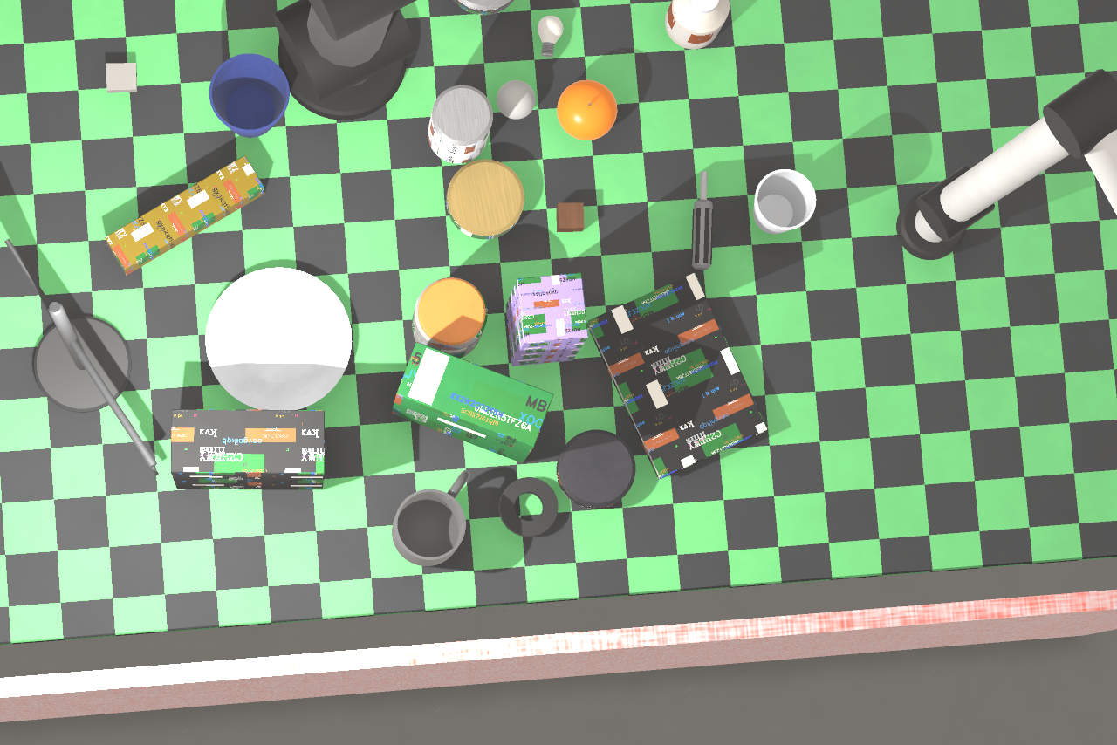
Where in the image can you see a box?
(248, 449)

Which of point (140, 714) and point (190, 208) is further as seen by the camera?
point (140, 714)

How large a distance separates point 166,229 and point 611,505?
0.57 metres

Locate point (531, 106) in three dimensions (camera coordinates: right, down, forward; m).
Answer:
(-0.030, -0.292, 3.989)

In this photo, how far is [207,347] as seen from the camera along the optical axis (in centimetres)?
394.2

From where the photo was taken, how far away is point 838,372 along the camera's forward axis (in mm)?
4013

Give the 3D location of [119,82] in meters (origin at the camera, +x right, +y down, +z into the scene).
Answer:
(-0.482, -0.318, 3.975)

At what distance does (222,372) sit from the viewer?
155.28 inches

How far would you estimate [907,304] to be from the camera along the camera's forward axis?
13.213 feet

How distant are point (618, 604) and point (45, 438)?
1012mm

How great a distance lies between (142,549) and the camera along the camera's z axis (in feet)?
12.91

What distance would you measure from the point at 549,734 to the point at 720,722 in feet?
0.73

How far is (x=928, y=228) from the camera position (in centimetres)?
395.3

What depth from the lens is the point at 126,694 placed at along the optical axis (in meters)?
3.89

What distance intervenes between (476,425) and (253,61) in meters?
0.48

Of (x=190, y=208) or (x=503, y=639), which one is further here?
(x=190, y=208)

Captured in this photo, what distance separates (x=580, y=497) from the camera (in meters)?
3.94

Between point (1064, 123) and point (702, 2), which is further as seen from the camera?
point (702, 2)
